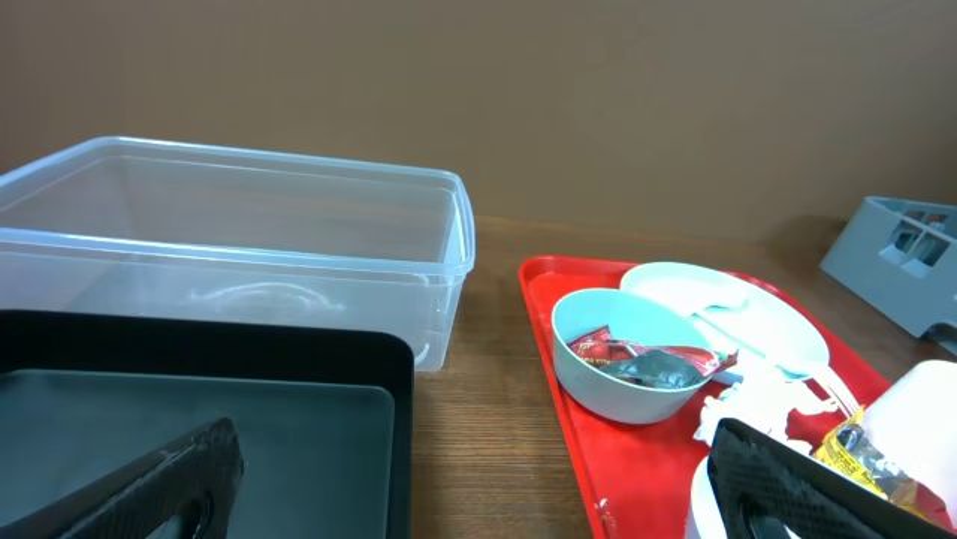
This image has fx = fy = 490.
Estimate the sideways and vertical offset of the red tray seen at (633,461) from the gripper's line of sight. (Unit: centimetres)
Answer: right: 10.0 cm and down: 17.5 cm
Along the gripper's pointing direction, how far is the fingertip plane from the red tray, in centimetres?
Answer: 15.6 cm
